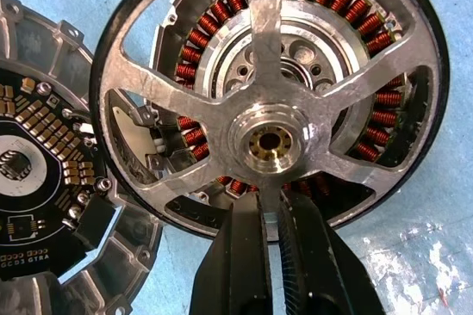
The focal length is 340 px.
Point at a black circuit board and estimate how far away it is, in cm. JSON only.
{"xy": [25, 179], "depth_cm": 8.7}
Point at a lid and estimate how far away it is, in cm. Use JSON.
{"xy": [41, 205], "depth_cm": 8.9}
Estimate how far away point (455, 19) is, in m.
0.122
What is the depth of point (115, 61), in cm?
8.1
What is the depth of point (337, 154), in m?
0.091
